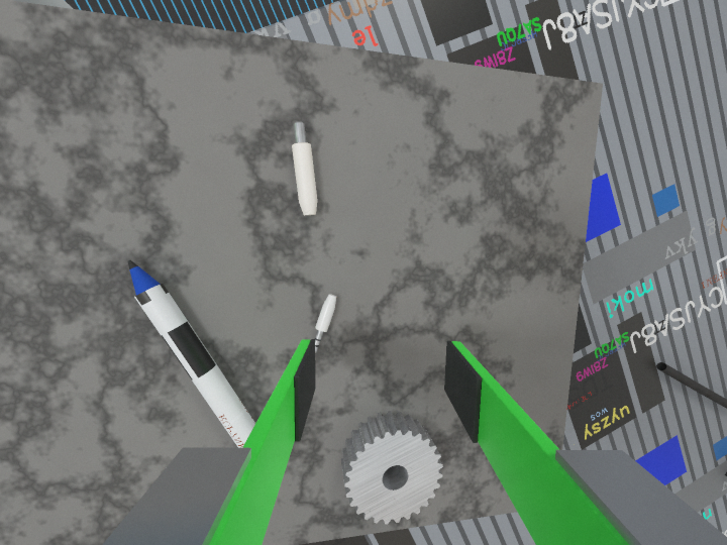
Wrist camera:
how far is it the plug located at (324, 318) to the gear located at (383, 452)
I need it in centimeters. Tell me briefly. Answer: Estimated: 8.1 cm.
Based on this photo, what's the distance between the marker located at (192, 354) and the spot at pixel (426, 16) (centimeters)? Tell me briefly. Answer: Approximately 21.5 cm.
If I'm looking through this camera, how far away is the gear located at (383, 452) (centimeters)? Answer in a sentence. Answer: It's about 16.9 cm away.
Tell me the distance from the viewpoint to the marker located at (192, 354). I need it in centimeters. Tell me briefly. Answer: Somewhere near 15.2 cm.
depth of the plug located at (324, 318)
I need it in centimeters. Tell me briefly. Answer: About 16.7 cm from the camera.
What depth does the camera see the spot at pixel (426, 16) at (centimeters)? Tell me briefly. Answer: About 16.5 cm.
